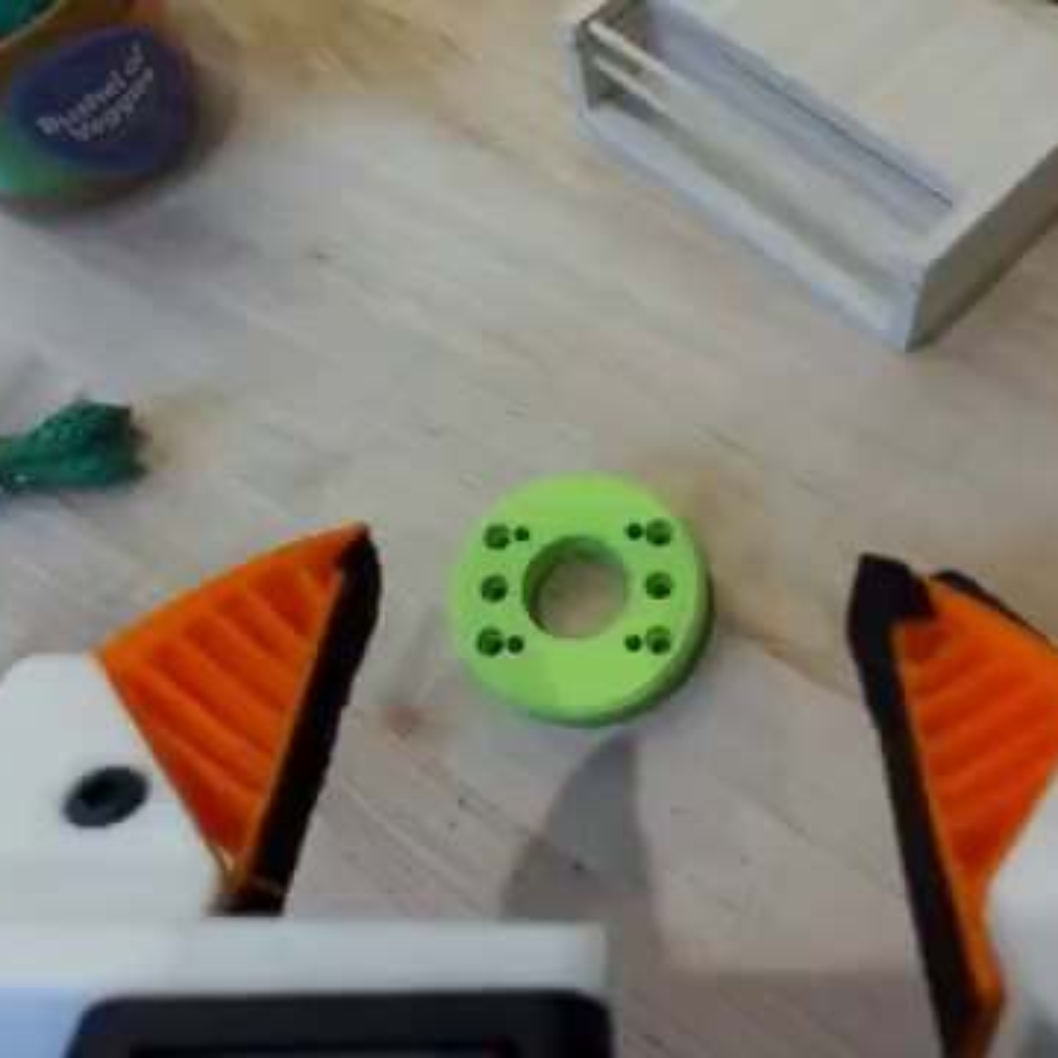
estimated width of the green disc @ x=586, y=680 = 3.5 in
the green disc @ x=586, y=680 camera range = 13.9 in
